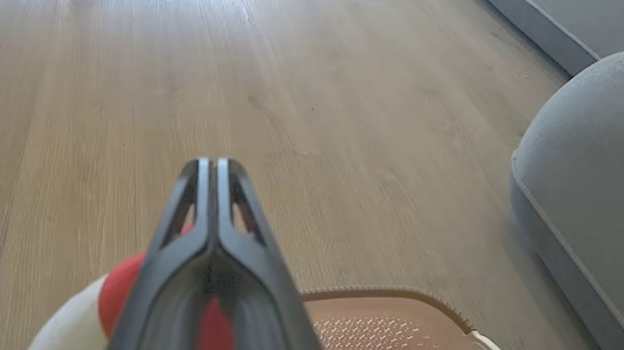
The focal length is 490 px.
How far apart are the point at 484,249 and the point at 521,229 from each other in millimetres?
89

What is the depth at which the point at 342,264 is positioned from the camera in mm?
762

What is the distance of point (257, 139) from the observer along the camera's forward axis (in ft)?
2.954

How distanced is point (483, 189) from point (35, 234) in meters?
0.757

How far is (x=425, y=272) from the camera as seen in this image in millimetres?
786

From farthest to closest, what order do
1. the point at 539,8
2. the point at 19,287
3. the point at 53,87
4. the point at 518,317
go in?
the point at 539,8, the point at 53,87, the point at 518,317, the point at 19,287

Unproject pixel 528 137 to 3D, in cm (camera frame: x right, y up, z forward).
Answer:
(31.1, 5.8, 76.6)

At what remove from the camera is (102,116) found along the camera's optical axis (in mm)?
859

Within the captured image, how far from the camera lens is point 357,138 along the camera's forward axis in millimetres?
956

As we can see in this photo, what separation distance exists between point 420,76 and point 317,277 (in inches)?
23.88

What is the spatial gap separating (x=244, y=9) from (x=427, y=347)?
93.0cm

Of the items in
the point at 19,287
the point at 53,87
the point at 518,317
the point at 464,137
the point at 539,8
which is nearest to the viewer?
the point at 19,287

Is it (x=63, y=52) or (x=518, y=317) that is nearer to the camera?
(x=518, y=317)

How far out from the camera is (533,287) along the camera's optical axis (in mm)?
810

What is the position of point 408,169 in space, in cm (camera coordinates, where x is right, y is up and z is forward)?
(17.0, 1.4, 92.8)

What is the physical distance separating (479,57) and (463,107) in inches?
9.12

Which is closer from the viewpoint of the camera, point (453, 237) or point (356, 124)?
point (453, 237)

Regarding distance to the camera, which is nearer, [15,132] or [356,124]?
[15,132]

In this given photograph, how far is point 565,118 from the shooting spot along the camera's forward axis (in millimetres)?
698

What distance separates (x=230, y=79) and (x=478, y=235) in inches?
21.65

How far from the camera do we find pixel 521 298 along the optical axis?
2.601 feet

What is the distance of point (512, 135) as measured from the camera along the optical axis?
1058mm

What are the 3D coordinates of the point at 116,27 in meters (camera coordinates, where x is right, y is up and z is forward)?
(-0.461, 0.348, 1.053)
